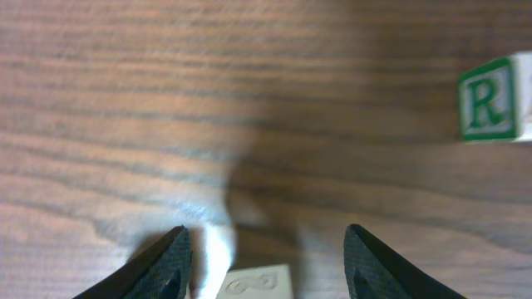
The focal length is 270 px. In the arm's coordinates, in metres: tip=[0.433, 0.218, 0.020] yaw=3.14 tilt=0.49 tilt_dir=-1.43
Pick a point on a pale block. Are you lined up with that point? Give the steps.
Pale block: at (258, 281)
Where the gripper would land: (267, 228)
Gap right in the image ≈ -0.004 m
Gap up in the image ≈ -0.025 m
Image right, in the arm's axes = (cos(yaw), sin(yaw)) = (cos(3.14), sin(3.14)) = (-1.000, 0.002)
Image up, in the arm's axes = (-sin(yaw), cos(yaw)) = (-0.002, -1.000)
Move = gap right × image right + gap up × image up = -0.004 × (-1.000, 0.002) + (-0.025) × (-0.002, -1.000) = (0.004, 0.025) m
New position = tip + move = (0.433, 0.218) + (0.004, 0.025) = (0.437, 0.243) m
Length of the move = √(0.004² + 0.025²) = 0.025 m
Lined up (within 0.02 m)? 0.025 ≥ 0.02, so no
